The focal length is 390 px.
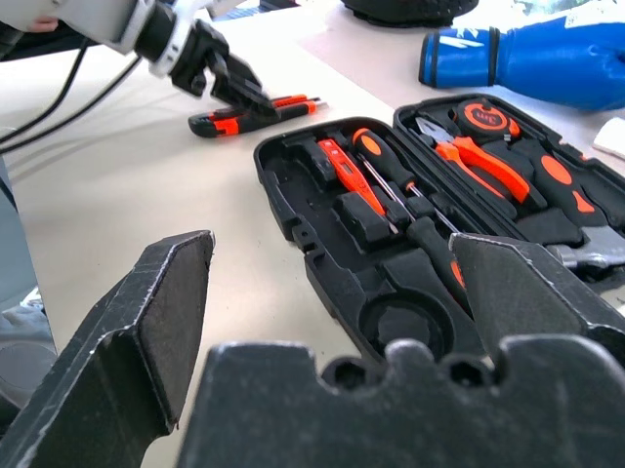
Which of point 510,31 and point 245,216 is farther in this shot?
point 510,31

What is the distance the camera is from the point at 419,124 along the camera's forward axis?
38.3 cm

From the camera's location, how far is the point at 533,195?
1.028 feet

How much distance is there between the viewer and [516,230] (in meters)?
0.28

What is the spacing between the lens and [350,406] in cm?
4.4

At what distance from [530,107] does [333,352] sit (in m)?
0.39

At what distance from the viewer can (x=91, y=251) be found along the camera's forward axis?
0.30 meters

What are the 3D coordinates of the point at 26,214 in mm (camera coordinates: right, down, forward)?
(-235, -16, 320)

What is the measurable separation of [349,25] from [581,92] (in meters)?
0.33

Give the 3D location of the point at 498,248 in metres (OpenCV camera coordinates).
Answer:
(0.040, 0.003, 0.080)

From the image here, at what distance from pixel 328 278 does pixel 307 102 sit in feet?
0.77

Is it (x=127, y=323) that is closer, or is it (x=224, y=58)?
(x=127, y=323)

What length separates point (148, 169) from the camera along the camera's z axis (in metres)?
0.36

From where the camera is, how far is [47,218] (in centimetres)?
31.7

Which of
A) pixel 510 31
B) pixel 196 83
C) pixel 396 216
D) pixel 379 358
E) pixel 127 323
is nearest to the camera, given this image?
pixel 127 323

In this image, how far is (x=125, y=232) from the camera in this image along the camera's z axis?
0.31 m

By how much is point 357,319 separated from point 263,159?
0.575ft

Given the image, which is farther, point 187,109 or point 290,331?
point 187,109

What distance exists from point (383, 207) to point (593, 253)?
6.17 inches

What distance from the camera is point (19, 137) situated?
38.3 centimetres

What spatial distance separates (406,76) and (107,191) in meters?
0.37

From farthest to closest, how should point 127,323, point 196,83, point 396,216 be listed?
point 196,83 > point 396,216 > point 127,323

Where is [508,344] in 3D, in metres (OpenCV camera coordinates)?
(0.028, 0.015, 0.052)
